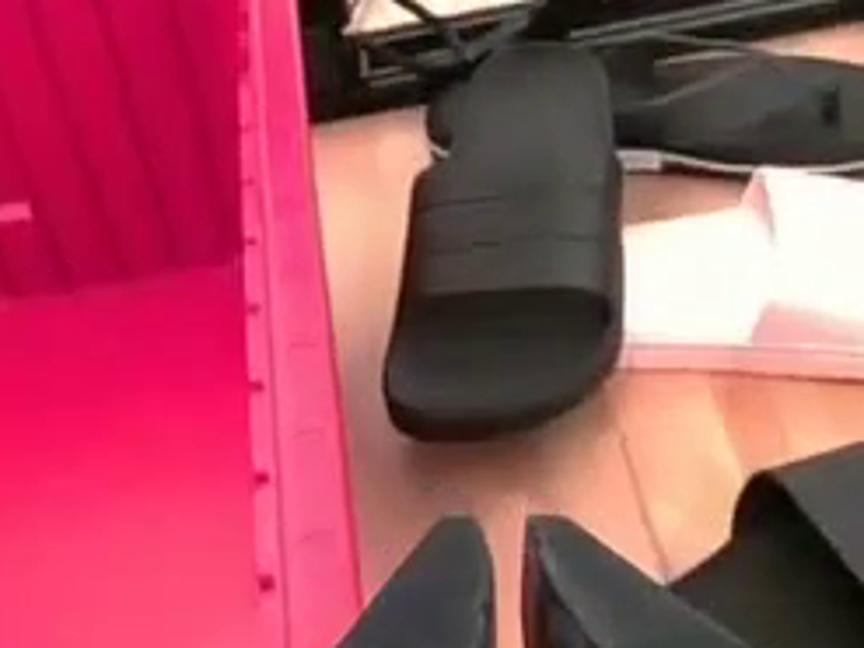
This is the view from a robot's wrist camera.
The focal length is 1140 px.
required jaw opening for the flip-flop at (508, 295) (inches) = 3.8
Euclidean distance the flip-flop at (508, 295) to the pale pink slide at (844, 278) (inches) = 5.9
